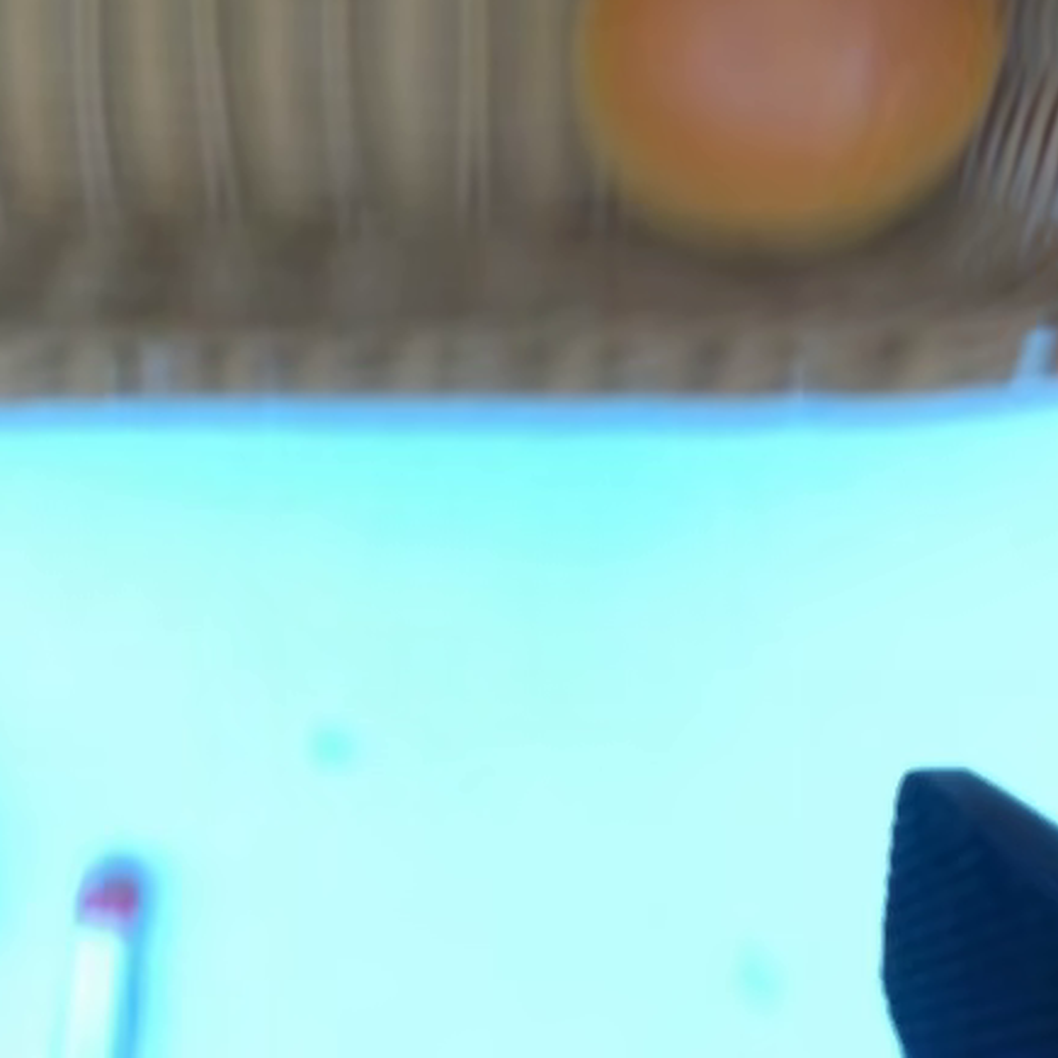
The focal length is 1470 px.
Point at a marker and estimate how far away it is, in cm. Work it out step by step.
Location: (107, 918)
Edges: (71, 958), (139, 962)
Span in pixels = sqrt((139 - 71)^2 + (962 - 958)^2) = 68 px
Physical span ≈ 1.5 cm
Distance = focal length * physical span / span in pixels = 1470 * 1.5 / 68 = 32.4 cm
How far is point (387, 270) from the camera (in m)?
0.268
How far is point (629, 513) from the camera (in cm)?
30.5
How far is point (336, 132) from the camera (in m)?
0.285
